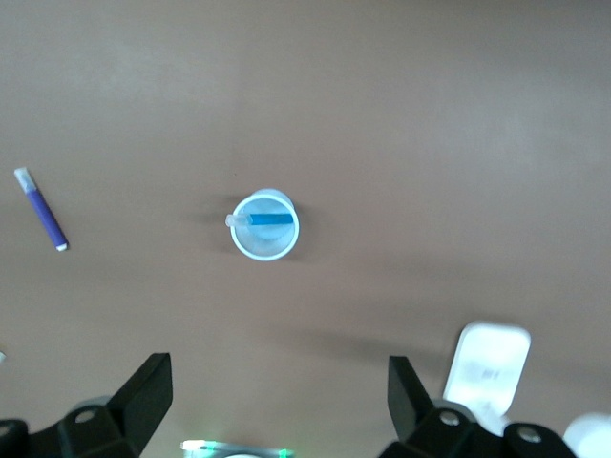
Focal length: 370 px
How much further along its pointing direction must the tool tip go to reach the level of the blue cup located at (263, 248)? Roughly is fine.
0.37m.
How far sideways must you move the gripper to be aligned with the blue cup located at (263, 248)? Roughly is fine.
Left 0.05m.
